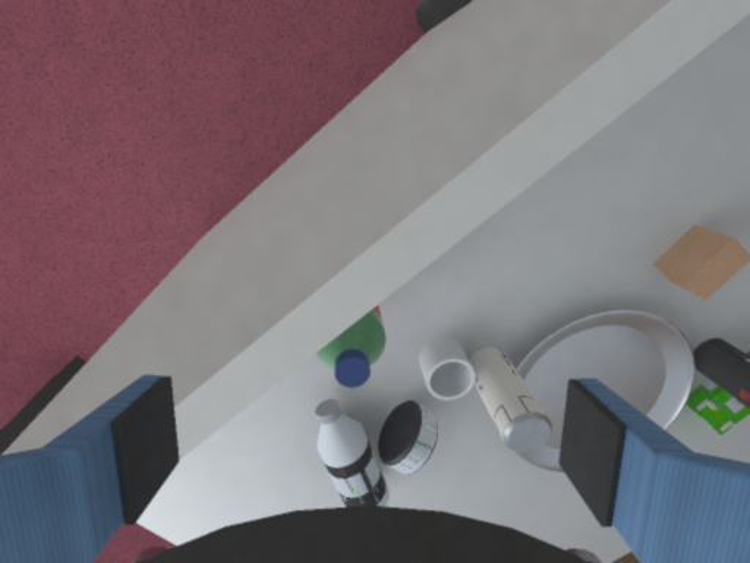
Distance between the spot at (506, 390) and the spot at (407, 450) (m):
0.136
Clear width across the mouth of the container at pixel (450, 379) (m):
0.051
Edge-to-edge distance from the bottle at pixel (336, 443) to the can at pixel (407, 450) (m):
0.010
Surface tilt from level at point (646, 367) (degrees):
0
